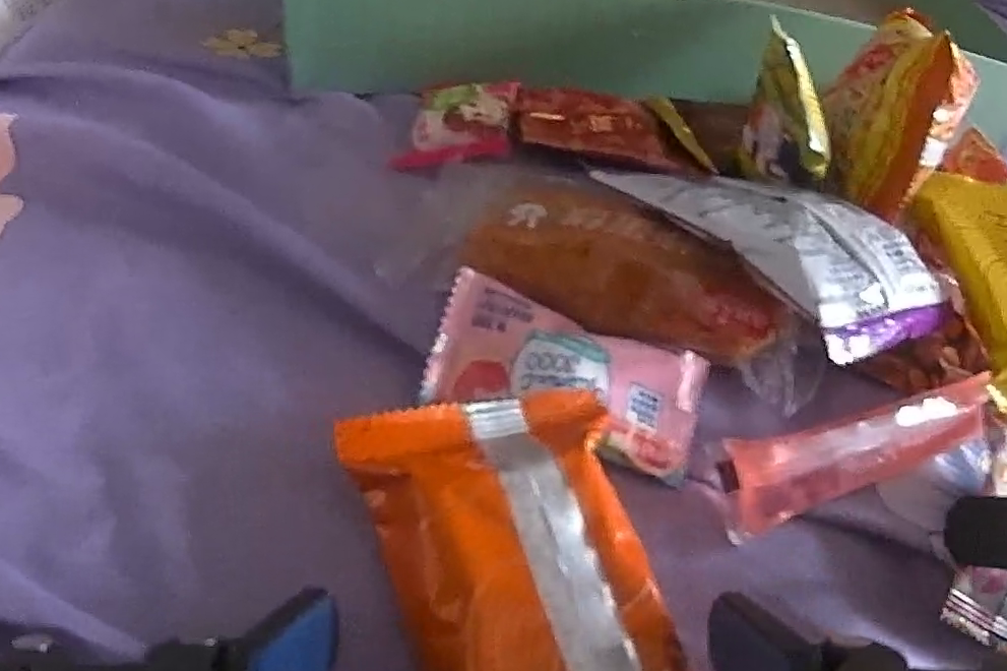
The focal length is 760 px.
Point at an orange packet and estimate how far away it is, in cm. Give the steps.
Position in the image: (531, 608)
Edges: (418, 657), (650, 570)
Apparent span = √((650 - 418)² + (657 - 570)²) = 248 px
Real span ≈ 5.2 cm
Depth = focal length × real span / apparent span = 760 × 5.2 / 248 = 15.9 cm
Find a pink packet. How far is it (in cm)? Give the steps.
Position in the image: (498, 347)
Edges: (439, 333), (696, 417)
Apparent span = √((696 - 439)² + (417 - 333)²) = 270 px
Real span ≈ 7.7 cm
Depth = focal length × real span / apparent span = 760 × 7.7 / 270 = 21.7 cm
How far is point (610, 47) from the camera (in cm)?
29.0
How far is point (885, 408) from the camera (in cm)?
21.4
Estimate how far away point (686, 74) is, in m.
0.30
